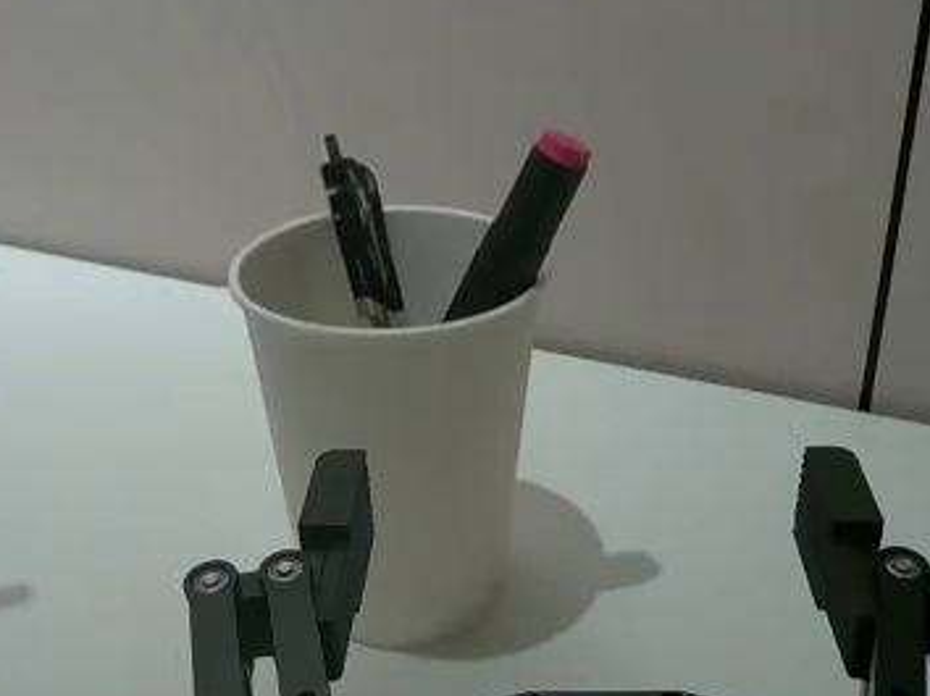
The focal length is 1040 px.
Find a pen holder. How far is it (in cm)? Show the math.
Pixel: (424, 392)
Edge pixels: (276, 453), (525, 388)
Size in pixels = √((525 - 276)² + (453 - 388)²) = 257 px
Real size ≈ 7.1 cm
Depth = focal length · real size / size in pixels = 1040 · 7.1 / 257 = 28.7 cm
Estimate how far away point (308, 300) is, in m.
0.316
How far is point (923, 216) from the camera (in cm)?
40.4
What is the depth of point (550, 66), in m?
0.435
